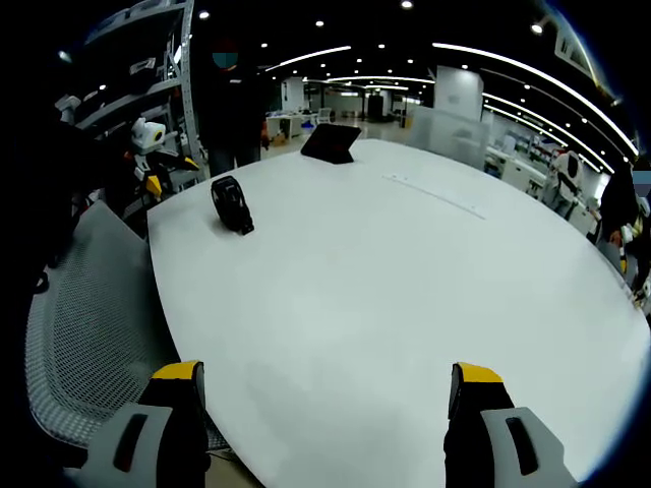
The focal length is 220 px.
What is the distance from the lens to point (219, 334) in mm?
199

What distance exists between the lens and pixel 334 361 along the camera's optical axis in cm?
18.1

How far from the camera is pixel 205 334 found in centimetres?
19.7

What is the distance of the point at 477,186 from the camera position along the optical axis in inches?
20.66

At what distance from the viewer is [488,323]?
19.5 cm

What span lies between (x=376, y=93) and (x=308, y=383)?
696.5 centimetres

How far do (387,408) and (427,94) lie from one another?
6.339 meters

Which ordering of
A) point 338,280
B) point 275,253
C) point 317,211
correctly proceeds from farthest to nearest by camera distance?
point 317,211 → point 275,253 → point 338,280

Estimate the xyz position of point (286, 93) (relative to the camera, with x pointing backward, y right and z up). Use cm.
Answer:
(-460.6, -115.9, 458.6)

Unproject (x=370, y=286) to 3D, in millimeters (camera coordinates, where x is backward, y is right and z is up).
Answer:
(-251, 50, -33)

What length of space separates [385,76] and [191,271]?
22.895 feet

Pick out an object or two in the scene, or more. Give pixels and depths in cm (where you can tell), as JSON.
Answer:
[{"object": "tape measure", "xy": [232, 203], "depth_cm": 33.8}, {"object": "mesh chair", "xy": [93, 325]}]

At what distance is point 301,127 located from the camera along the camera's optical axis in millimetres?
4178

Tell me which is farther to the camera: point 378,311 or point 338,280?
point 338,280

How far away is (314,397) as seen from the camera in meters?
0.155

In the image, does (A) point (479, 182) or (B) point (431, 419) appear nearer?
(B) point (431, 419)

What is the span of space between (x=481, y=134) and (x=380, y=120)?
534.5cm

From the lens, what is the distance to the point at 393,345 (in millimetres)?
191
